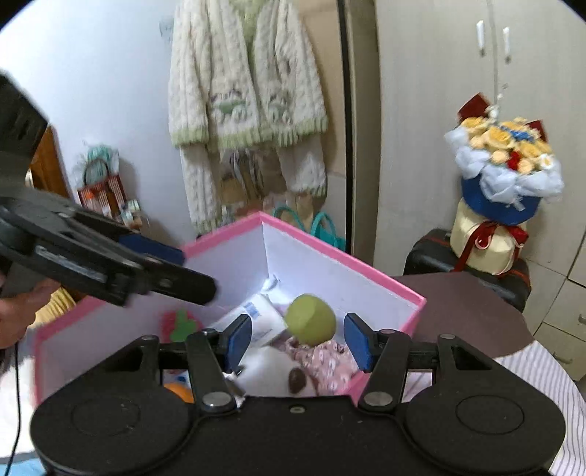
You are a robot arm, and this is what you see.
Find the distance between pixel (x=118, y=141) and the camera.
1) 2535 mm
2) 3955 mm
3) 1625 mm
4) 1041 mm
=> 4)
Quick sanity check: pixel (x=434, y=349) more than 200 mm out from the camera?
1) No
2) Yes
=> 1)
Let me know the depth of pixel (x=490, y=64).
1) 426 mm
2) 934 mm
3) 631 mm
=> 1)
